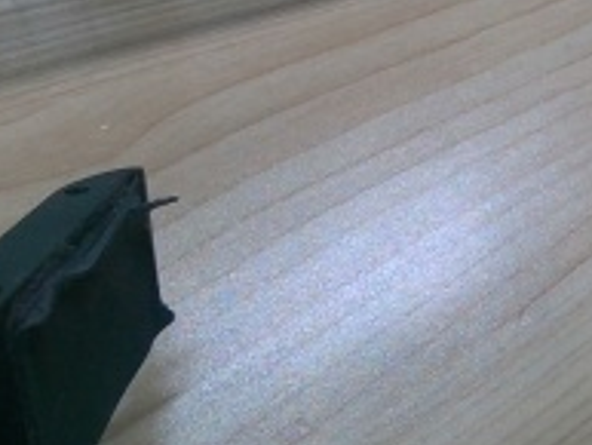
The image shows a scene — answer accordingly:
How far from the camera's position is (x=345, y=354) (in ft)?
0.41

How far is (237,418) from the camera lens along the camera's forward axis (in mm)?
116

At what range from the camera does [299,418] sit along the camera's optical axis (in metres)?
0.12

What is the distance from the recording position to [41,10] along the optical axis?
160 mm

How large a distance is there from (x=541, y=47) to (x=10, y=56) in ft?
0.43

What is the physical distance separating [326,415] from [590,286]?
6.4 cm

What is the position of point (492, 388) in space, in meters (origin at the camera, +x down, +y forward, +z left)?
(0.031, 0.123, -0.037)

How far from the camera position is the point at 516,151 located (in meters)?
0.15

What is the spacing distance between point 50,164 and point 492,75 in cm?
10.6

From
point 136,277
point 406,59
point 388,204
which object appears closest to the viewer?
point 136,277

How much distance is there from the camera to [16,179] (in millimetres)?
136

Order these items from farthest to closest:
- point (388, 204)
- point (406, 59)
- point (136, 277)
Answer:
1. point (406, 59)
2. point (388, 204)
3. point (136, 277)

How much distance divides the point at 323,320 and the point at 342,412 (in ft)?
0.06

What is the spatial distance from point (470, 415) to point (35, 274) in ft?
0.27

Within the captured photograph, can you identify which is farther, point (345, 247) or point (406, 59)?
point (406, 59)

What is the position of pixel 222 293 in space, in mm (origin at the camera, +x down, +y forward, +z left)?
(13, 128, 13)

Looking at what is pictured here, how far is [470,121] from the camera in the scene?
158mm

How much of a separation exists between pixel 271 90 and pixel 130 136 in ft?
0.11

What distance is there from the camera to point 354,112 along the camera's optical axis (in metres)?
0.15

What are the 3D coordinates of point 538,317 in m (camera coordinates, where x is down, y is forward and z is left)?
(0.020, 0.132, -0.050)

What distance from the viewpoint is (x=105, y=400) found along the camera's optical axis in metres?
0.09

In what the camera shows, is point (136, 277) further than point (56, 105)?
No

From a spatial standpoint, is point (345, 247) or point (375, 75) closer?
point (345, 247)
